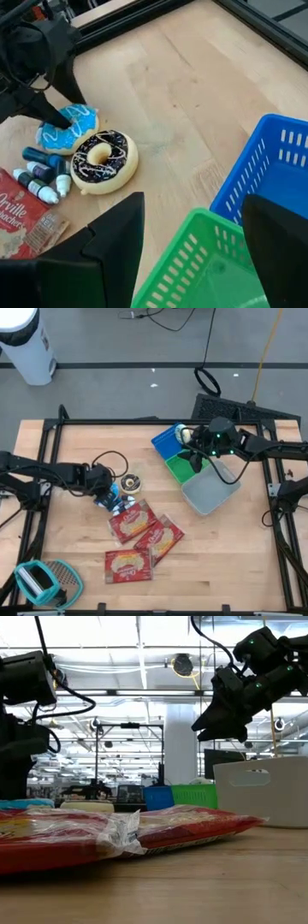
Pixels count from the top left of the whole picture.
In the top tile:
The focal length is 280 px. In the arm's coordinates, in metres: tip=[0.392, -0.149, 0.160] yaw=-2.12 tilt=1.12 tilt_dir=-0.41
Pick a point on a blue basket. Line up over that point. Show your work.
Blue basket: pixel (301, 171)
Where the gripper would land: (233, 304)
Error right in the picture ≈ 0.083 m
Error up in the picture ≈ 0.108 m
Picture right, in the arm's axes = (cos(yaw), sin(yaw)) = (cos(-2.12), sin(-2.12)) = (-0.522, -0.853)
Picture up, in the arm's axes = (-sin(yaw), cos(yaw)) = (0.853, -0.522)
Move = error right · picture right + error up · picture up = 0.083 · (-0.522, -0.853) + 0.108 · (0.853, -0.522) = (0.049, -0.127) m
New position = tip + move = (0.392, -0.149) + (0.049, -0.127) = (0.441, -0.276) m
Length of the move = √(0.049² + (-0.127)²) = 0.136 m
Lined up before moving (within 0.02 m)? 0.136 ≥ 0.02, so no
